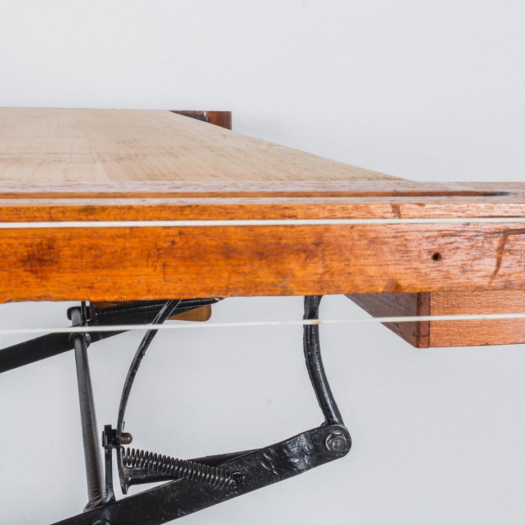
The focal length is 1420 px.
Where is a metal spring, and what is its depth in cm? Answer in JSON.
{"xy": [177, 468], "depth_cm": 76.0}
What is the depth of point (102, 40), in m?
1.105
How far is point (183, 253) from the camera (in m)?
0.472
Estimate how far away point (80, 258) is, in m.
0.470
